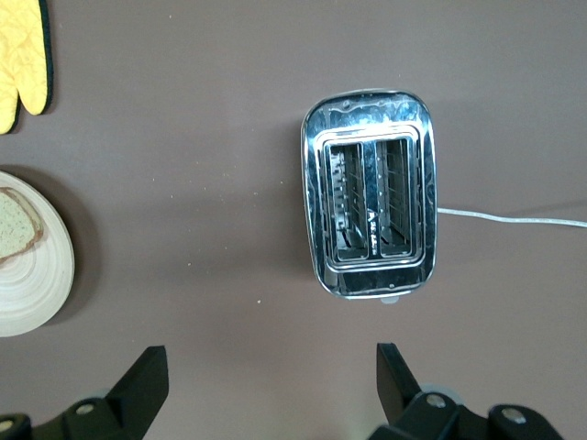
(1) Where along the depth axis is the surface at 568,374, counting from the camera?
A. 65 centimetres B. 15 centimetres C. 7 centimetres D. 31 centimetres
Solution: A
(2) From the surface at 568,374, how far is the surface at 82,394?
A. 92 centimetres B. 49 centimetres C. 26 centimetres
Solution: A
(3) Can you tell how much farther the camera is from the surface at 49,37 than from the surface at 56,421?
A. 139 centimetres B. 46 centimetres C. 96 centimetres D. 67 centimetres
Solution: B
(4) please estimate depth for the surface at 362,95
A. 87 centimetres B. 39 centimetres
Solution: B
